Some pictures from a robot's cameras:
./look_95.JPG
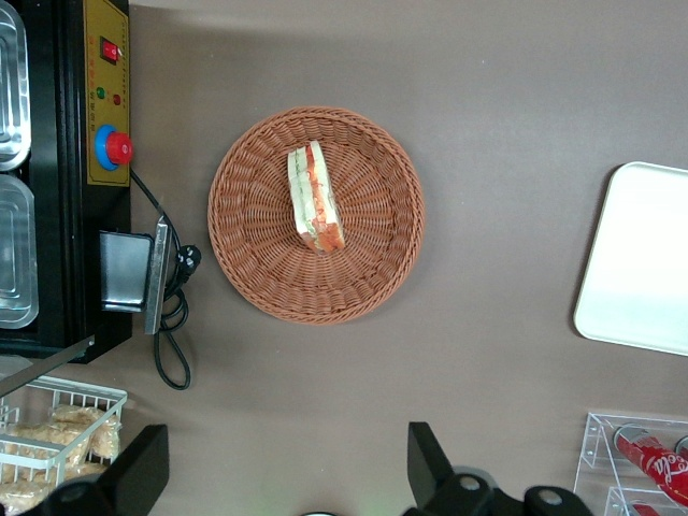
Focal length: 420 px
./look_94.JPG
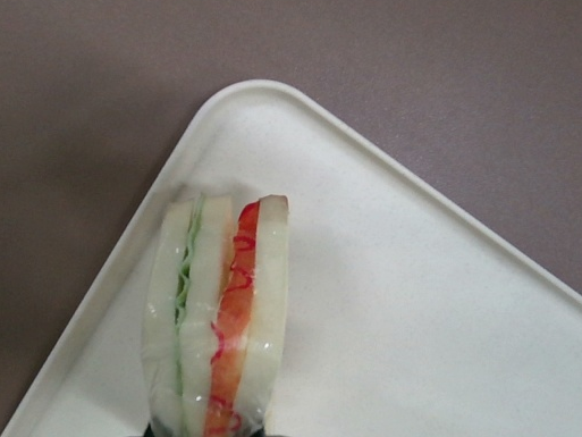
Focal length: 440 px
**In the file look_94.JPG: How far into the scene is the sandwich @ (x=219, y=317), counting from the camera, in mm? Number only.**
131

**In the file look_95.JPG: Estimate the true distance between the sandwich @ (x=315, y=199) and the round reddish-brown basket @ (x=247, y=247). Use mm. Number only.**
154

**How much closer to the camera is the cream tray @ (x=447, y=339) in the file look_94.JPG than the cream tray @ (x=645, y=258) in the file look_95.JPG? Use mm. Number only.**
378

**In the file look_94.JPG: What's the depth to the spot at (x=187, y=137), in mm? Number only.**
202

